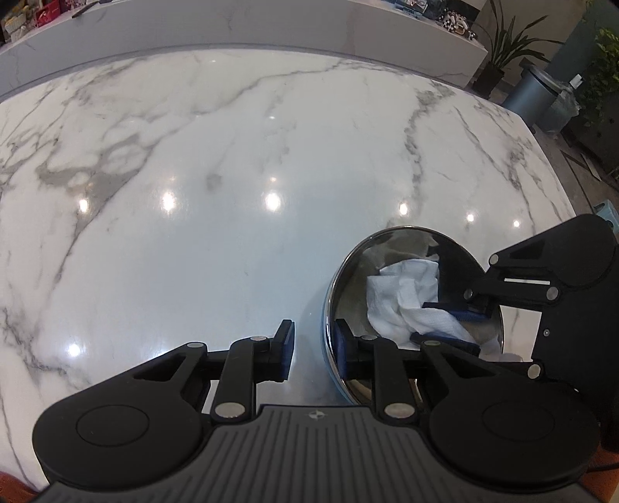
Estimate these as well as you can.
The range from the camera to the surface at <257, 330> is 20.6 centimeters.
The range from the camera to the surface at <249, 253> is 22.8 centimeters.
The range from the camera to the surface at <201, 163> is 25.4 centimeters.
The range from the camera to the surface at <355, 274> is 17.6 centimeters.
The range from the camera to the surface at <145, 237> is 21.3 centimeters.
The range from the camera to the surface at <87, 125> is 24.6 centimeters.
